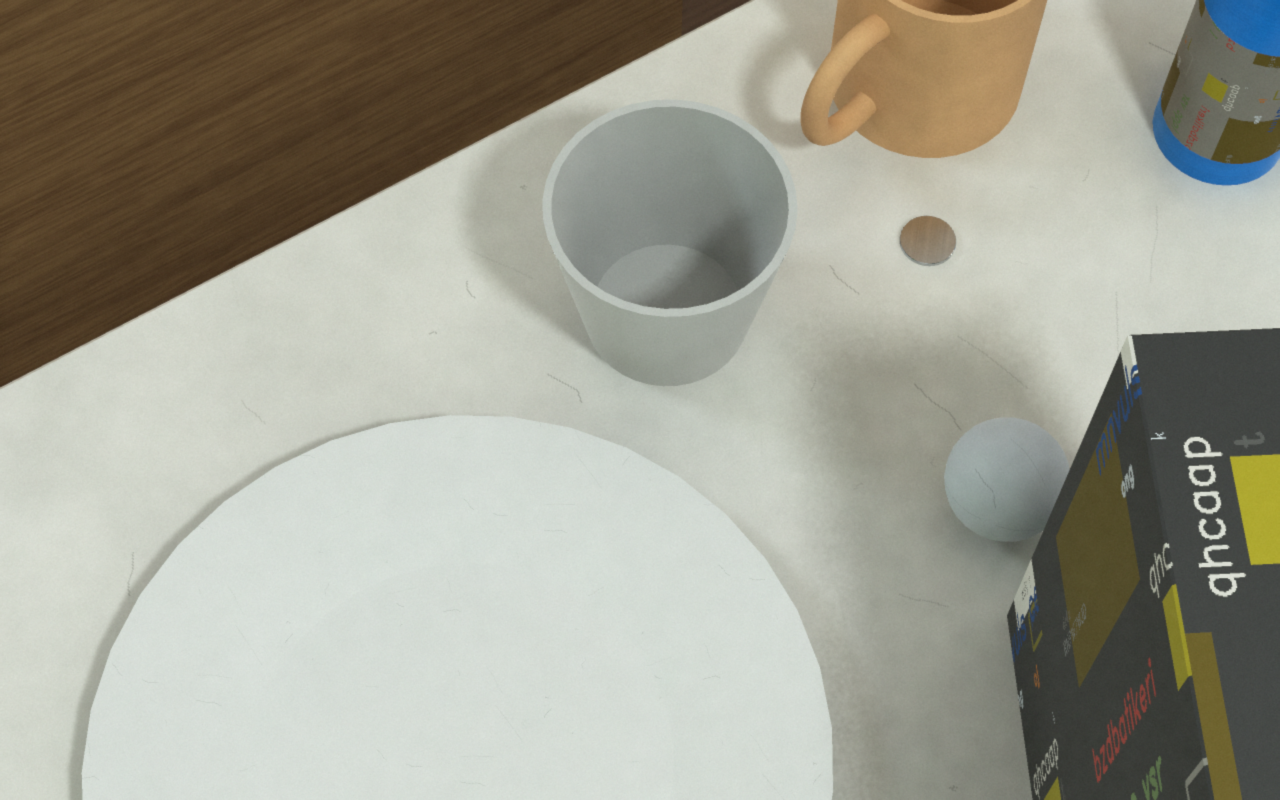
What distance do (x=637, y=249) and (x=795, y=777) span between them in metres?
0.212

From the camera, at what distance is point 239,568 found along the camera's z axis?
735mm

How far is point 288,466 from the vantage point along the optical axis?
0.749m

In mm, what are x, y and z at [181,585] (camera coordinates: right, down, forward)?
(-155, 63, 730)

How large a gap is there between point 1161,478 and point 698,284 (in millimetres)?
284

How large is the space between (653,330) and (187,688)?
196mm

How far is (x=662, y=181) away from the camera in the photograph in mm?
775

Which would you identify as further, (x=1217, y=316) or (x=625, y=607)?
(x=1217, y=316)

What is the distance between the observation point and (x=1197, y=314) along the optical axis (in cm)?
79.5

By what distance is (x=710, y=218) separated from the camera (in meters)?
0.785

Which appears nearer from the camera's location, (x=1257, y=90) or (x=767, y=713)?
(x=767, y=713)

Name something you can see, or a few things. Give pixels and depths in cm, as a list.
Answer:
- mug (922, 73): 77.8 cm
- coin (927, 240): 80.7 cm

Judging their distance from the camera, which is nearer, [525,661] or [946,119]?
[525,661]

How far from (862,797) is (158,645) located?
24.0 centimetres

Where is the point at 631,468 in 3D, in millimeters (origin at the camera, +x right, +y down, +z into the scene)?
(-3, 24, 750)

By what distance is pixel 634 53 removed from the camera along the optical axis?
153.3 centimetres

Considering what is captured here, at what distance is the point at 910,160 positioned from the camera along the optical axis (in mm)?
825

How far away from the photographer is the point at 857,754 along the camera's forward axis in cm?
71.9
